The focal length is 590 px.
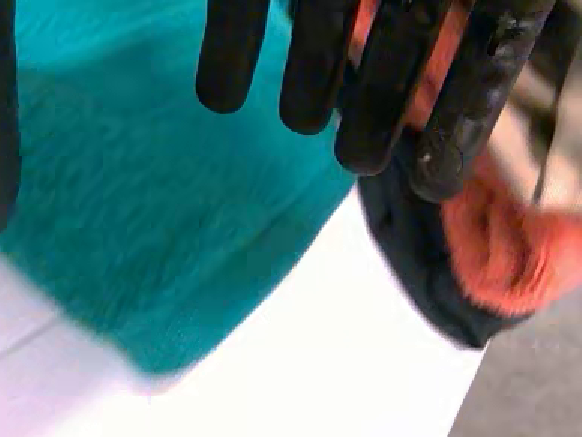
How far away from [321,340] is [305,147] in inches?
3.09

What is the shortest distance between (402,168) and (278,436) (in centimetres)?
12.3

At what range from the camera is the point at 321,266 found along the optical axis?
0.767 feet

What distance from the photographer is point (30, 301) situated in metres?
0.146

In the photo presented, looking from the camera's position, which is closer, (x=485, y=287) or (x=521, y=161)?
(x=521, y=161)

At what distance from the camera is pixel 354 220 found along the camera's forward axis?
257 millimetres

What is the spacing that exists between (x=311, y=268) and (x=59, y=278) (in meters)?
0.102

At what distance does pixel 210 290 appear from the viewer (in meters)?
0.189

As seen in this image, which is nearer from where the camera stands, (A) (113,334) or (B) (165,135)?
(A) (113,334)

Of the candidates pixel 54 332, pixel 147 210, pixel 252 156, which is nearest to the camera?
pixel 54 332

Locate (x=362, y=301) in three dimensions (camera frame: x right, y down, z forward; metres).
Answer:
(0.029, 0.034, 0.244)

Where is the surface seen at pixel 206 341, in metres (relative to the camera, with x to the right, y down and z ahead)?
(-0.026, 0.038, 0.181)

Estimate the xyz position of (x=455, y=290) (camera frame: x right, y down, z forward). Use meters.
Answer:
(0.069, 0.030, 0.255)

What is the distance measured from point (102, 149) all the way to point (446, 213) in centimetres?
13.8

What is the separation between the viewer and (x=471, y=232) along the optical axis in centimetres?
23.6

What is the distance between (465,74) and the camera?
122 millimetres

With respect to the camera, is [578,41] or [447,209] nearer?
[578,41]

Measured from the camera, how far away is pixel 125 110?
0.628 feet

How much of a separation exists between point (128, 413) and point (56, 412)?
0.020m

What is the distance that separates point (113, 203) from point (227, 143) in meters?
0.056

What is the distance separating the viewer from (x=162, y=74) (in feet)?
0.681

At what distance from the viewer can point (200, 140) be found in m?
0.209

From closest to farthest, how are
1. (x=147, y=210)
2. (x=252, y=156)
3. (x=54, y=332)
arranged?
1. (x=54, y=332)
2. (x=147, y=210)
3. (x=252, y=156)
